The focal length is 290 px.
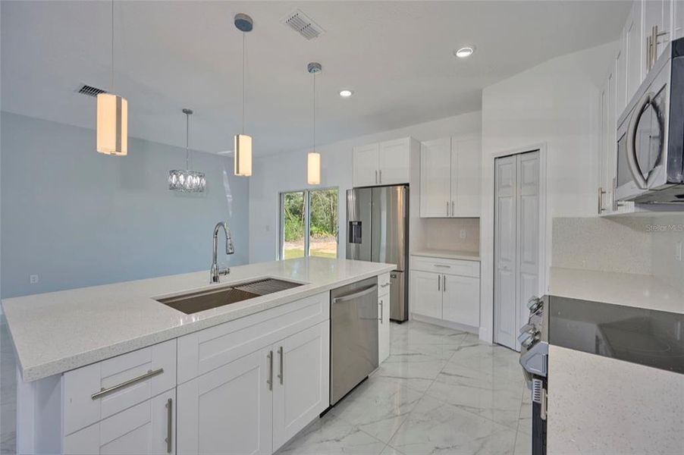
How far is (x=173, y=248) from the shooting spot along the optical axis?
5398 millimetres

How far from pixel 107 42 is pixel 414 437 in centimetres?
363

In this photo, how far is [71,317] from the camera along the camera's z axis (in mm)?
1156

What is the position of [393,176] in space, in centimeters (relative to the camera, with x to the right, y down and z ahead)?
(69, -69, 387)

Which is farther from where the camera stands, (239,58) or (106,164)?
(106,164)

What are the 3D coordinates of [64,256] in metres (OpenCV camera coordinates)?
(-3.98, 0.42, 4.14)

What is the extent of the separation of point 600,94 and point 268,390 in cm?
314

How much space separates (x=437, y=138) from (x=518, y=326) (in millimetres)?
2583

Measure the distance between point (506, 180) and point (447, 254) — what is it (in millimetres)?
1123

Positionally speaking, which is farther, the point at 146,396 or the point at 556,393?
the point at 146,396

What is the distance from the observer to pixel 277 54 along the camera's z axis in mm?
2475

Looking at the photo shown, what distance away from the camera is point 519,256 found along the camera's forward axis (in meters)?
2.84

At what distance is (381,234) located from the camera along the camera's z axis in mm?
3877

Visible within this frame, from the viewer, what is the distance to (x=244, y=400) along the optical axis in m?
1.35

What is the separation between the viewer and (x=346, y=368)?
2053 millimetres

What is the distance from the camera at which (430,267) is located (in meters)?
3.64

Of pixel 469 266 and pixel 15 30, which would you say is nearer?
pixel 15 30

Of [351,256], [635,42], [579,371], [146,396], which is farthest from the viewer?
[351,256]

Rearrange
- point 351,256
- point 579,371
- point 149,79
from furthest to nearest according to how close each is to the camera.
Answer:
1. point 351,256
2. point 149,79
3. point 579,371

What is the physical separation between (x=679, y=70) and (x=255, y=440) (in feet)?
6.56

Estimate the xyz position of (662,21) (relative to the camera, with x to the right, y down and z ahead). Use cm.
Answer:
(113, -72, 101)

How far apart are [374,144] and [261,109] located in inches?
61.9

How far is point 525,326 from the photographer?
1253 mm
